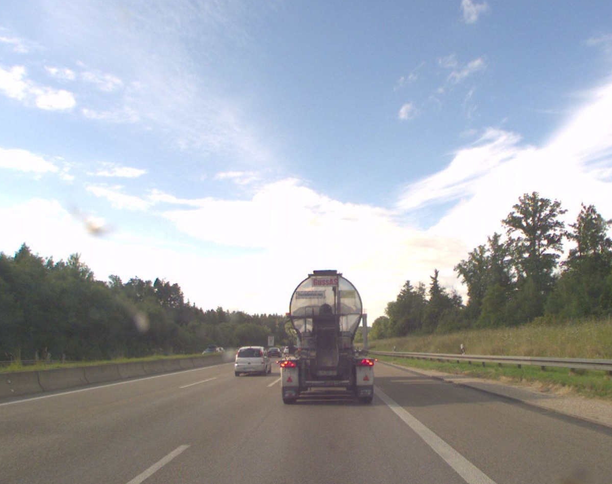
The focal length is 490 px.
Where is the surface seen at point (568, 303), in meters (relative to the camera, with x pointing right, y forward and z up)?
(41.68, 77.65, -9.82)

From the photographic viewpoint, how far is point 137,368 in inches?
1063

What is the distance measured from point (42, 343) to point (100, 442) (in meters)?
54.7

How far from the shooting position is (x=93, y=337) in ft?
224

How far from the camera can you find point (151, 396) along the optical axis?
50.7ft

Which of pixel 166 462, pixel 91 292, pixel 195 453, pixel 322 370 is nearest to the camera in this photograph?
pixel 166 462

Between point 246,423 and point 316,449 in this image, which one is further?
point 246,423

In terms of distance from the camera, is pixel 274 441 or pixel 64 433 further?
pixel 64 433

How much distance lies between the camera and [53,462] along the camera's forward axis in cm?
631

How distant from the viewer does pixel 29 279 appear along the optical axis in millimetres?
56376

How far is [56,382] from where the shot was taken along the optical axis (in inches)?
740

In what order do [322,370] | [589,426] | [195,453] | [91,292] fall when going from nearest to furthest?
[195,453]
[589,426]
[322,370]
[91,292]

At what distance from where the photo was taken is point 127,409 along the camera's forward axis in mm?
11887

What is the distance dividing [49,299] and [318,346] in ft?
176

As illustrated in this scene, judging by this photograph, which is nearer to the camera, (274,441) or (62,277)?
(274,441)

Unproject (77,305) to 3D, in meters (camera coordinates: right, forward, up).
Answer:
(-29.93, 64.54, -8.41)

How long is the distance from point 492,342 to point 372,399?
22.3 meters

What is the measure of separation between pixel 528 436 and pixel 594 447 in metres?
1.04

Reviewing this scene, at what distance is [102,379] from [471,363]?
1850 centimetres

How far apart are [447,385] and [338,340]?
265 inches

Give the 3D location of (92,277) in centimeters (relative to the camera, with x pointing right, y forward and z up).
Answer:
(-3047, 7147, -534)

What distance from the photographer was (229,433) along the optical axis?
8242mm

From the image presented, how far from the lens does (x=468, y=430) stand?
8.09m
